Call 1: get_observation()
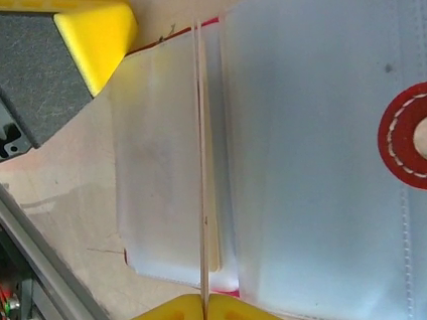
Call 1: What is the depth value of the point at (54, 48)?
It's about 14.9 centimetres away.

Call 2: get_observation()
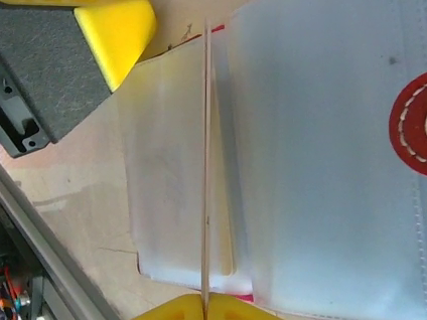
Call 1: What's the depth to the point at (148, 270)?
Estimated at 16.9 centimetres.

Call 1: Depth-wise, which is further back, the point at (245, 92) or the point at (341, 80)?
The point at (245, 92) sits farther back.

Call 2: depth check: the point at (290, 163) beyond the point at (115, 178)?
No

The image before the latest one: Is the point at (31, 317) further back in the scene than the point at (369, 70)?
Yes

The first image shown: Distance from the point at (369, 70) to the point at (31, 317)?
Just about 35.4 centimetres.

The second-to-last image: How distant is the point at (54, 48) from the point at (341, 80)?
Roughly 10.7 centimetres in a straight line.

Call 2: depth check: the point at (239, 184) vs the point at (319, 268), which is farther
Looks like the point at (239, 184).

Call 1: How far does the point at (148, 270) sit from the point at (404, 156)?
Approximately 11.6 centimetres.

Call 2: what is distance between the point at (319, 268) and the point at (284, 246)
Just about 1.2 centimetres.

